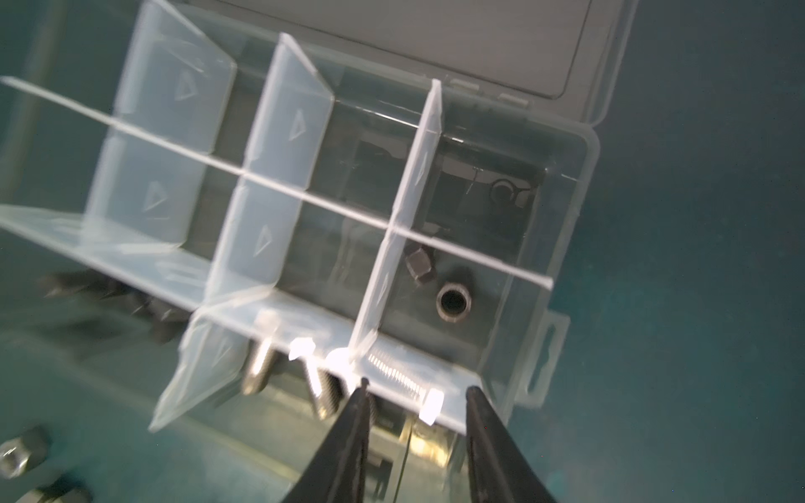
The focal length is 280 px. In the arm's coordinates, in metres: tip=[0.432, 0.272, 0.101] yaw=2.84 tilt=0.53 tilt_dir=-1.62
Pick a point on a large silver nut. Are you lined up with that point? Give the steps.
Large silver nut: pixel (417, 254)
Where the gripper would land: (429, 336)
Gap right in the picture ≈ -0.004 m
Gap up in the picture ≈ 0.047 m
Picture right, in the arm's axes = (cos(yaw), sin(yaw)) = (cos(2.84), sin(2.84)) = (-0.955, 0.297)
Picture up, in the arm's axes = (-sin(yaw), cos(yaw)) = (-0.297, -0.955)
Move = gap right · picture right + gap up · picture up = -0.004 · (-0.955, 0.297) + 0.047 · (-0.297, -0.955) = (-0.010, -0.046) m
New position = tip + move = (0.432, 0.272) + (-0.010, -0.046) = (0.422, 0.226) m
Length of the move = √((-0.010)² + (-0.046)²) = 0.047 m
Lined up (within 0.02 m)? 0.047 ≥ 0.02, so no
